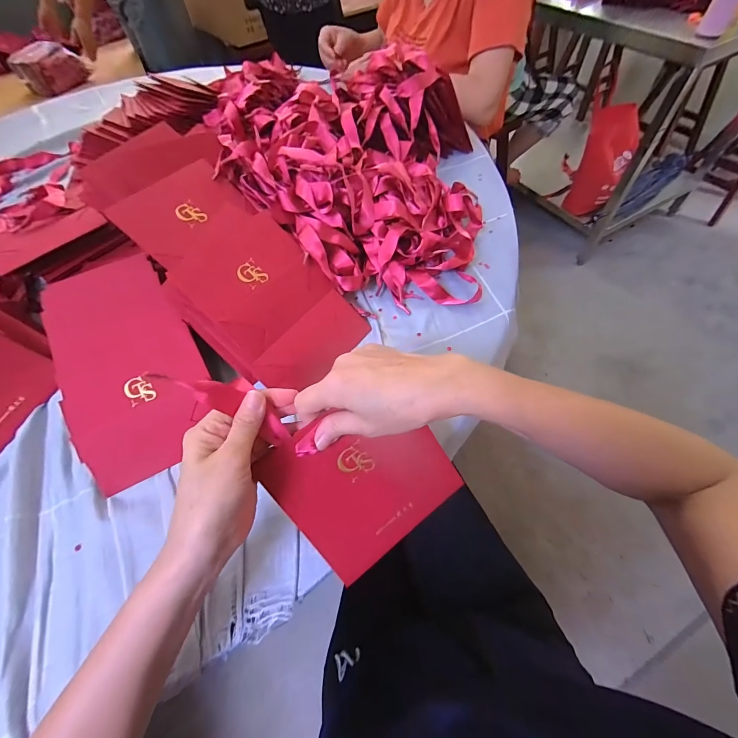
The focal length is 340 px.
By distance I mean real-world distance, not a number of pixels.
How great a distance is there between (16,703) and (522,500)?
1.165m

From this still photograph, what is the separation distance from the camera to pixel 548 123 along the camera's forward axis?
136.0 centimetres

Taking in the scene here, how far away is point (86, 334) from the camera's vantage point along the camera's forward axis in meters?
0.380

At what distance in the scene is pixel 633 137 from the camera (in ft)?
4.322

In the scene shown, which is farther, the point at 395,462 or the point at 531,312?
the point at 531,312

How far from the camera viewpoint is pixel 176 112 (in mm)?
626

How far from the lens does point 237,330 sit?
0.364m

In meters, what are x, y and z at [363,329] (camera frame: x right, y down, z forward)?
(-0.007, -0.050, 0.429)

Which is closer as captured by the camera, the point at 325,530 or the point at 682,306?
the point at 325,530

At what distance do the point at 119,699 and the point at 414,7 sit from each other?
118.5 cm

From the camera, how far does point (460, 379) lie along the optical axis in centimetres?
22.5

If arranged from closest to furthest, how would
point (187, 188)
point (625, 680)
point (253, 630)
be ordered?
point (253, 630) < point (187, 188) < point (625, 680)

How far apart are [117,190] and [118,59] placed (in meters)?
2.303

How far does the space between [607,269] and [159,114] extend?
197.3 cm

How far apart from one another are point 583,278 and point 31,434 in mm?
2152

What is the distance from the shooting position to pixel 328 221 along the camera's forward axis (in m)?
0.432

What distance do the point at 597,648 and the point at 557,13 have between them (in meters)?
2.053

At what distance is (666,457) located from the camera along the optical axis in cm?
23.5

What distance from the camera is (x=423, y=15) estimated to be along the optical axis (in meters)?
0.750

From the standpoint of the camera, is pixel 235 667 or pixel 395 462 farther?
pixel 235 667

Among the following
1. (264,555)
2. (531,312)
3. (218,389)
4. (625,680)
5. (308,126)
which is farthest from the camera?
(531,312)

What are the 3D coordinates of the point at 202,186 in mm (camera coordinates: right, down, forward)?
(-206, -226, 420)

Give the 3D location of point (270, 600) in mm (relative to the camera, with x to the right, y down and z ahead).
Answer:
(-83, 196, 287)
